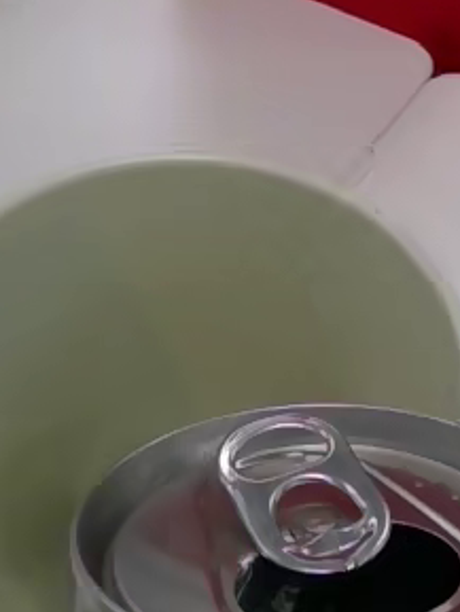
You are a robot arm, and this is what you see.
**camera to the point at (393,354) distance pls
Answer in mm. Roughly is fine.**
330

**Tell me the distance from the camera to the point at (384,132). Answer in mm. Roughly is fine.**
700

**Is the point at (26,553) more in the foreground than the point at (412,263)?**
no

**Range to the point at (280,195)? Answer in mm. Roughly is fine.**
346

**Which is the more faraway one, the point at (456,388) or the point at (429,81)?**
point at (429,81)

